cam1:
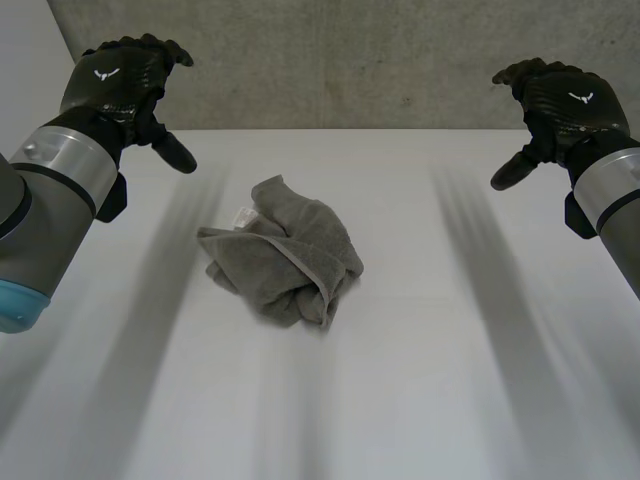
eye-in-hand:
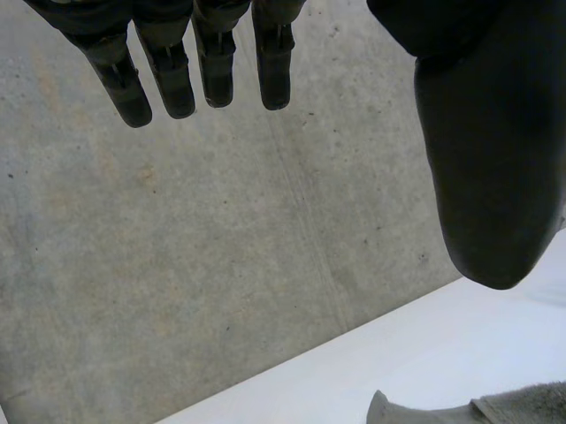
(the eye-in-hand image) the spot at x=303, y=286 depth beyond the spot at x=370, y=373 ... 130 mm
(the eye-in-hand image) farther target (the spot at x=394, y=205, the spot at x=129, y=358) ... the spot at x=394, y=205
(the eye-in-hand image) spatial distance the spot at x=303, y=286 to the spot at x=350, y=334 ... 128 mm
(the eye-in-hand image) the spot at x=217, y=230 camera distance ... 623 mm
